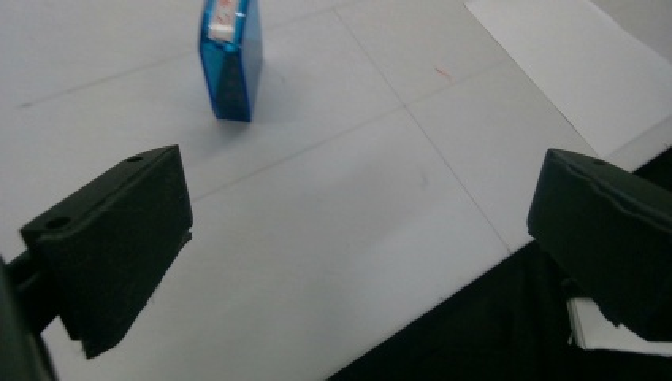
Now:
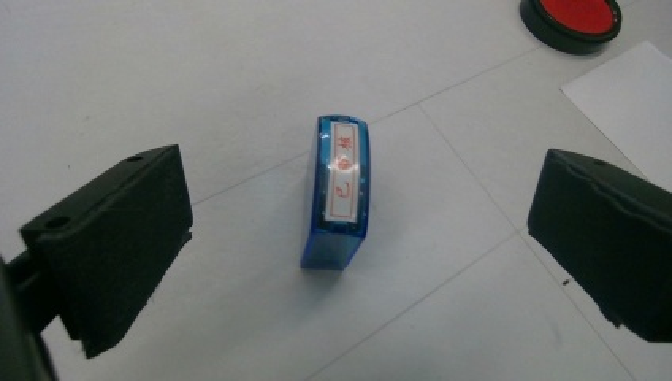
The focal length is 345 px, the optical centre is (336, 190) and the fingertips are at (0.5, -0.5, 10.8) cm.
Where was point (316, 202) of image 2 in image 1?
[203, 30]
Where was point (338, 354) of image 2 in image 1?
[238, 178]
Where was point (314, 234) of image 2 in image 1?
[202, 52]
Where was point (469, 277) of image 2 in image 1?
[357, 134]
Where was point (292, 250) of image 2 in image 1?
[211, 105]
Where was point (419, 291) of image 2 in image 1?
[312, 140]
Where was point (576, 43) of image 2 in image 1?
out of view
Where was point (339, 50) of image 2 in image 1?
out of view
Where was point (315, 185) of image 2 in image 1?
[204, 18]
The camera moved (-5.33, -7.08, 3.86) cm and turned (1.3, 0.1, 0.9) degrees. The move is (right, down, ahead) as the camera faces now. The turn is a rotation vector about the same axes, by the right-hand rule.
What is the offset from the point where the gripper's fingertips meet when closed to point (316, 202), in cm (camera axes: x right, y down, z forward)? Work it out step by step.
In image 1: (203, 30)
Lens distortion: small
With the camera's turn undone = (203, 30) rotated by (-1.3, -0.1, -0.9) degrees = (201, 41)
Parallax in y = 41 - 202 = -161 px
Pixels from centre = 41 - 190 = -149 px
Depth = (focal length * move down - pixels from centre * move ahead) / parallax = (345 * (-7.08) - (-149) * 3.86) / (-161) = (-2442.6 - (-575.14)) / (-161) = -1867.46 / (-161) = 11.6 cm
Right of the camera = (x - centre x) * depth / focal length = (316 - 336) * 11.6 / 345 = -0.7 cm
Down from the camera = (y - centre y) * depth / focal length = (202 - 190) * 11.6 / 345 = 0.4 cm
From the fingertips = (right, down, depth) - fingertips = (-0.7, 0.4, 11.6) - (0.5, -0.5, 10.8) = (-1.2, 0.9, 0.8) cm
Between the fingers? maybe
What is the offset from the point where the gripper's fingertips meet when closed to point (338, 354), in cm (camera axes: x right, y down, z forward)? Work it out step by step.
In image 1: (238, 178)
Lens distortion: small
With the camera's turn undone = (238, 178) rotated by (-1.3, -0.1, -0.9) degrees = (237, 187)
Parallax in y = 187 - 354 = -167 px
Pixels from centre = 187 - 190 = -3 px
Depth = (focal length * move down - pixels from centre * move ahead) / parallax = (345 * (-7.08) - (-3) * 3.86) / (-167) = (-2442.6 - (-11.58)) / (-167) = -2431.02 / (-167) = 14.6 cm
Right of the camera = (x - centre x) * depth / focal length = (338 - 336) * 14.6 / 345 = 0.1 cm
Down from the camera = (y - centre y) * depth / focal length = (354 - 190) * 14.6 / 345 = 6.9 cm
From the fingertips = (right, down, depth) - fingertips = (0.1, 6.9, 14.6) - (0.5, -0.5, 10.8) = (-0.4, 7.4, 3.8) cm
Between the fingers? no
